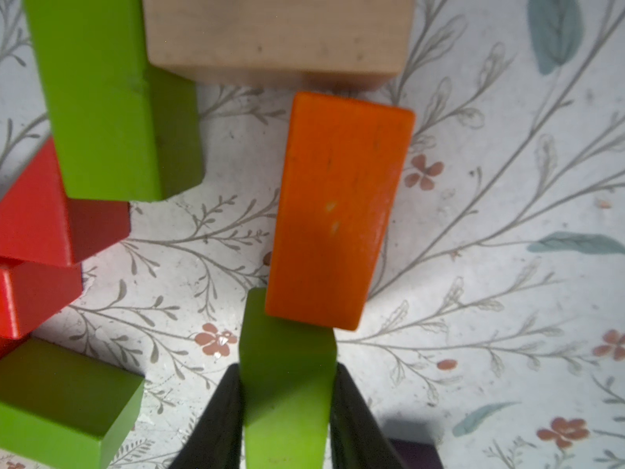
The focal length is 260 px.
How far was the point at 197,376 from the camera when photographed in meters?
0.13

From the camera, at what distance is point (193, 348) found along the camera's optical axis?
0.401 ft

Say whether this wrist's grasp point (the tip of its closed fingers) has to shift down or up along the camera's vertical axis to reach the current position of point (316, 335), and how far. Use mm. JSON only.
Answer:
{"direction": "up", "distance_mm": 20}

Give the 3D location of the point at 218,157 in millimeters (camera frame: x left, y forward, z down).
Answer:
(35, 94, -27)

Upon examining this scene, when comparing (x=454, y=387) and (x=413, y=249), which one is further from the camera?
(x=454, y=387)

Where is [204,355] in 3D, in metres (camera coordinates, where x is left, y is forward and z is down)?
(0.052, 0.123, 0.054)

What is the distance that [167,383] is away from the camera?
0.426 feet

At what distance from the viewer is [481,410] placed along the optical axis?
12.9 cm

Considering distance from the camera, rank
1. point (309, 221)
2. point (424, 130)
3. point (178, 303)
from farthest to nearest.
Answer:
point (178, 303), point (424, 130), point (309, 221)

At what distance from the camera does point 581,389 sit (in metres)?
0.12

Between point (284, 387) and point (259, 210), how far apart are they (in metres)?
0.06

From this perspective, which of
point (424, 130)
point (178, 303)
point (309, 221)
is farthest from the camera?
point (178, 303)

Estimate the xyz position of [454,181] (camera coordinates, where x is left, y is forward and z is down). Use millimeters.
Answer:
(-49, 96, -17)

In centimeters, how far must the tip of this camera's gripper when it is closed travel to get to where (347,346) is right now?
3.3

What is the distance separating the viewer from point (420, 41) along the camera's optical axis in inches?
3.25

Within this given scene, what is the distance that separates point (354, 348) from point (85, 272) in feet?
0.41

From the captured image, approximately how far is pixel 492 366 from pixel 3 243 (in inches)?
7.39

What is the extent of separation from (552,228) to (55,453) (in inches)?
8.44

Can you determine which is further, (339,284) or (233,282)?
(233,282)

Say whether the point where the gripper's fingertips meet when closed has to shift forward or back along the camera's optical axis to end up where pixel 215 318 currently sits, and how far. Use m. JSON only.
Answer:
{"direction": "forward", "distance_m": 0.021}

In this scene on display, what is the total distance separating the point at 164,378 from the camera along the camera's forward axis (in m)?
0.13

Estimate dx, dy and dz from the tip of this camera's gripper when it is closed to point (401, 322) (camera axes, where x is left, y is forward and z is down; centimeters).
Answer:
(-4.5, 1.9, -1.5)

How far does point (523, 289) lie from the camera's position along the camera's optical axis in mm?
109

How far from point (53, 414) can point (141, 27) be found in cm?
14.0

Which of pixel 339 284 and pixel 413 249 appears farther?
pixel 413 249

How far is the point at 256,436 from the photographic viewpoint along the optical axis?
0.08m
